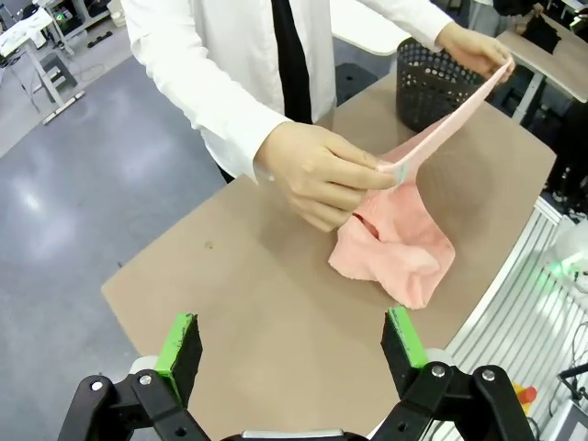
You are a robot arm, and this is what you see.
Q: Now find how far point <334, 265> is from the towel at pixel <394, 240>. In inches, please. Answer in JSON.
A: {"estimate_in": 5.0}
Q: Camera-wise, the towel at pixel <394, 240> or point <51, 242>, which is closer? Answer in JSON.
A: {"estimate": "towel at pixel <394, 240>"}
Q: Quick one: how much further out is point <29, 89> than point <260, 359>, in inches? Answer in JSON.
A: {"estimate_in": 84.7}
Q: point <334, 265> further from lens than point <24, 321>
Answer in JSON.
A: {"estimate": false}
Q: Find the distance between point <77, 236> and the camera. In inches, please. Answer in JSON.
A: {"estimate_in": 68.6}
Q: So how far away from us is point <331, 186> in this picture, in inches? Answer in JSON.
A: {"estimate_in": 13.1}
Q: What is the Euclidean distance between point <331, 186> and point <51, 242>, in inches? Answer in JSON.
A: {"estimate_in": 83.3}
